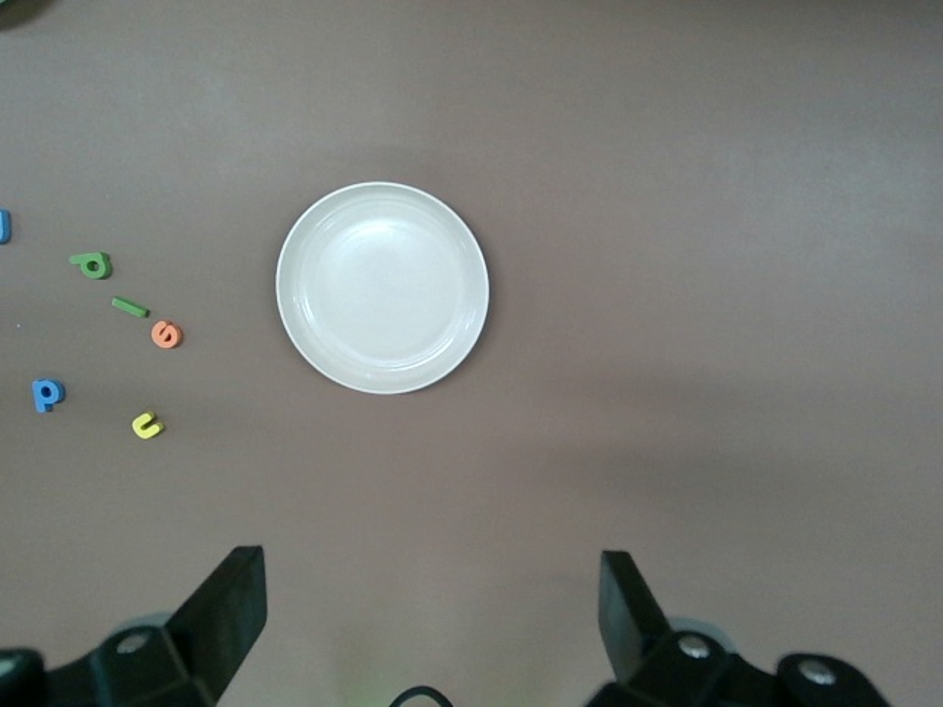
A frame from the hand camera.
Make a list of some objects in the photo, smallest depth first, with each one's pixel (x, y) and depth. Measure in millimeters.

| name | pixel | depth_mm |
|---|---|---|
| white plate | [382, 287] | 552 |
| orange letter | [165, 333] | 561 |
| blue letter | [46, 392] | 580 |

